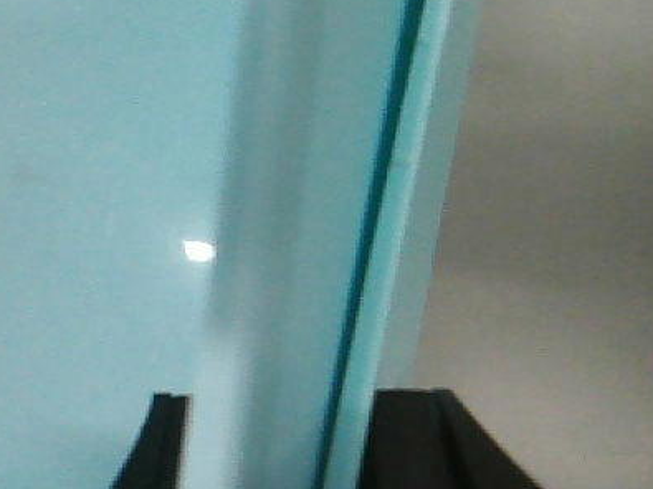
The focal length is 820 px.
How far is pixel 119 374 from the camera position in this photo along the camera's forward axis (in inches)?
7.50

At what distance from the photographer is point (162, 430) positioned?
104 mm

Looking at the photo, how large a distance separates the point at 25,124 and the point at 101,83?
0.02m

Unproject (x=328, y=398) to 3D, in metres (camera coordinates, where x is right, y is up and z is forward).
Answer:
(0.000, -0.020, 0.105)

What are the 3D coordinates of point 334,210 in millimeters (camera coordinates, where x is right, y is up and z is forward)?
(1, 4, 96)

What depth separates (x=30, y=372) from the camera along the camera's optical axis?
19.8 centimetres

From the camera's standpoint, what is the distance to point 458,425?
10.3 centimetres

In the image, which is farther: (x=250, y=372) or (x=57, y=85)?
(x=57, y=85)

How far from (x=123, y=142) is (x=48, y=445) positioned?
77mm

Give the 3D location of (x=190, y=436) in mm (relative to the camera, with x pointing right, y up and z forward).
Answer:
(-16, -23, 97)

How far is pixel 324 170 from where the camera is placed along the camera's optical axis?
3.52 inches

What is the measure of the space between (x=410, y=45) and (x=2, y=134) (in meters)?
0.12

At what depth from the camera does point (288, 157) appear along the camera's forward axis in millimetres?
79

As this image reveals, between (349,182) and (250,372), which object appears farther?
(349,182)

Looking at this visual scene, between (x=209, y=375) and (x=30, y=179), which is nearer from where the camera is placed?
(x=209, y=375)

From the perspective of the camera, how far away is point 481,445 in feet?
0.32

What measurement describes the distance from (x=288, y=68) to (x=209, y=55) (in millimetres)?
108

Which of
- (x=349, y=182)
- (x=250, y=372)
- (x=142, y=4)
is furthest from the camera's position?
(x=142, y=4)

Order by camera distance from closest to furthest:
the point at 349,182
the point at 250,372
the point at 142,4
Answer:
the point at 250,372 < the point at 349,182 < the point at 142,4

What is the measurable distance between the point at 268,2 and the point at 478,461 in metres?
0.06

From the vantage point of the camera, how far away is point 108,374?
0.628ft

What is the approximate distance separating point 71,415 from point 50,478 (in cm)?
1.7

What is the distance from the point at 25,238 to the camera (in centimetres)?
19.1
